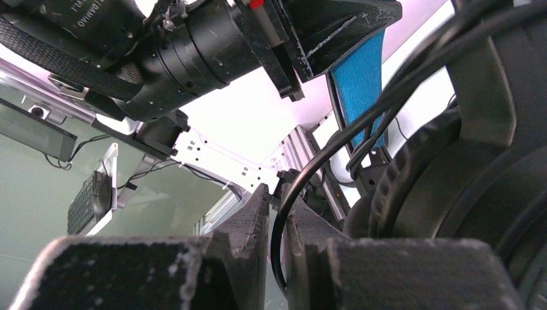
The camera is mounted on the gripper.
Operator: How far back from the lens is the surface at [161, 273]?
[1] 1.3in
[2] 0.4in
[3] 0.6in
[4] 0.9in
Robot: [1]
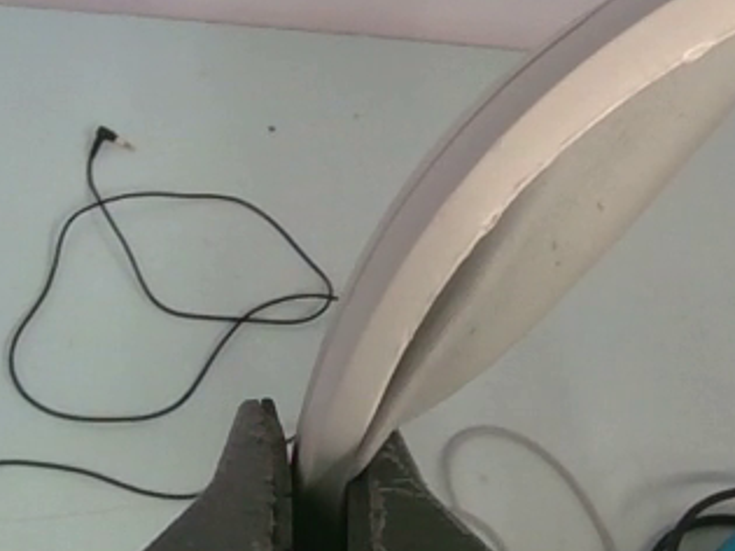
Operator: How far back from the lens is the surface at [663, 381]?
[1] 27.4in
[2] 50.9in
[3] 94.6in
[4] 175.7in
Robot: [1]
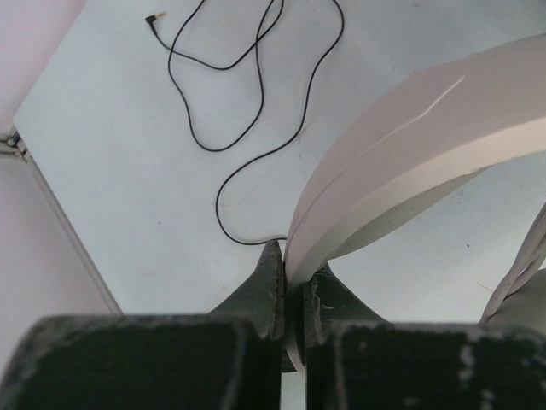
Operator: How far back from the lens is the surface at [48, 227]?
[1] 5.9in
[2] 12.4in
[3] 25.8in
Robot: [3]
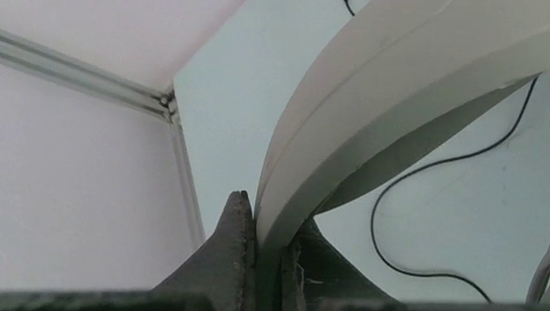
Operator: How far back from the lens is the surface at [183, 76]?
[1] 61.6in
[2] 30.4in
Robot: [2]
